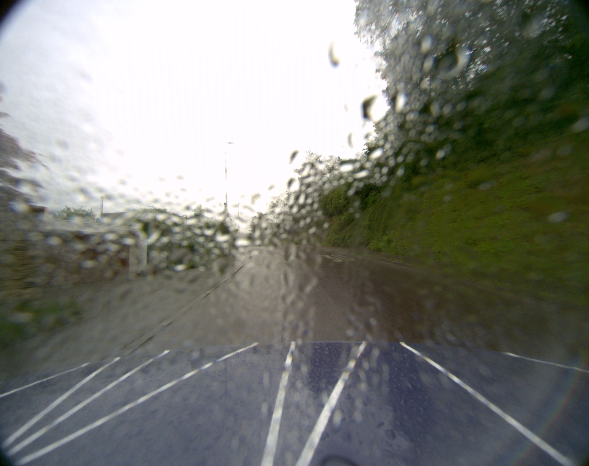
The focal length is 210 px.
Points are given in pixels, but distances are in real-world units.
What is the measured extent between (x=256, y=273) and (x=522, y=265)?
867 centimetres

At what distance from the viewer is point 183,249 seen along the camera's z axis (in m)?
13.7

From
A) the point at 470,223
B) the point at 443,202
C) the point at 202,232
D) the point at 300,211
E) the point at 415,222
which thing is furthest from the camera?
the point at 300,211

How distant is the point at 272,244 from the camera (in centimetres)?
5907

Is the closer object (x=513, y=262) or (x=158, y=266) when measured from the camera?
(x=513, y=262)

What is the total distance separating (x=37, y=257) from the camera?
11.7 feet

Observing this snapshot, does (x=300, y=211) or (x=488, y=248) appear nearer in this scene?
(x=488, y=248)

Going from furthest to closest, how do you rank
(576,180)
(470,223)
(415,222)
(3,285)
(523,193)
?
1. (415,222)
2. (470,223)
3. (523,193)
4. (576,180)
5. (3,285)

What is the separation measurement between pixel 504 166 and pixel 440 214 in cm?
281

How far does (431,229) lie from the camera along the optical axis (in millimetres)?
10271

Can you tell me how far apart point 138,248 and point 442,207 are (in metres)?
17.1

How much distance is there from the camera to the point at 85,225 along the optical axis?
10.4 meters

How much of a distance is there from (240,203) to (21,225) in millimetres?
37629

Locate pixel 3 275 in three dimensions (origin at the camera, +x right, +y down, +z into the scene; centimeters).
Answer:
(-446, 65, 321)

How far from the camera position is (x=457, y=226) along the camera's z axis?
29.8ft

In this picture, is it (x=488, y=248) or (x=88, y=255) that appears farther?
(x=88, y=255)

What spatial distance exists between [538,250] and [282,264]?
31.0 ft

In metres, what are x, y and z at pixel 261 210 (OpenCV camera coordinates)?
(-11.86, -7.86, 75.20)

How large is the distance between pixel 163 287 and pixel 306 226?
31.5 m

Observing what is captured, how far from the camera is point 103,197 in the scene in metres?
28.2

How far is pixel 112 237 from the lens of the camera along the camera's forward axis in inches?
478

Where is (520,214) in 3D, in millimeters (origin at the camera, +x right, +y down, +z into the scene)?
(7372, -605, 6918)

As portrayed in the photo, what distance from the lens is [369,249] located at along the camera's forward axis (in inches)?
627
